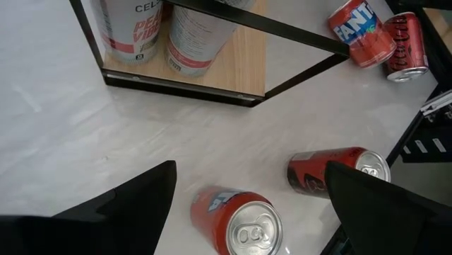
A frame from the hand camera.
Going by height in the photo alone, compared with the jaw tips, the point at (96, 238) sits lower.
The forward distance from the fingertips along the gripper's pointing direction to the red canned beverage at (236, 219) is 52 mm.
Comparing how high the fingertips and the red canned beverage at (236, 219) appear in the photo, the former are higher.
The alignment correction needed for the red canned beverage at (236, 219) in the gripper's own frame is 4 mm to the left and 75 mm down.
